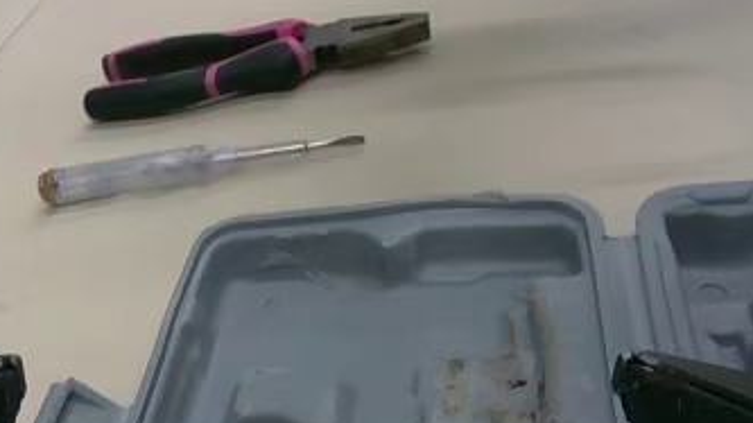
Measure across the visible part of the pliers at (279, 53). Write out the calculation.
Physical span ~ 15.4 cm
Endpoints: (88, 91), (428, 24)
Apparent span = sqrt((428 - 88)**2 + (91 - 24)**2) = 347 px
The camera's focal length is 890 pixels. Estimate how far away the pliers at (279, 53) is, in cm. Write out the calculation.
Depth = focal length * physical span / apparent span = 890 * 15.4 / 347 = 39.5 cm
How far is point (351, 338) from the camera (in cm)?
25.2
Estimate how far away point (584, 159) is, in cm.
29.8
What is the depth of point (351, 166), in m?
0.331
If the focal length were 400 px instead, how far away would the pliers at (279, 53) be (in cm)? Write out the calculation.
Depth = focal length * physical span / apparent span = 400 * 15.4 / 347 = 17.8 cm
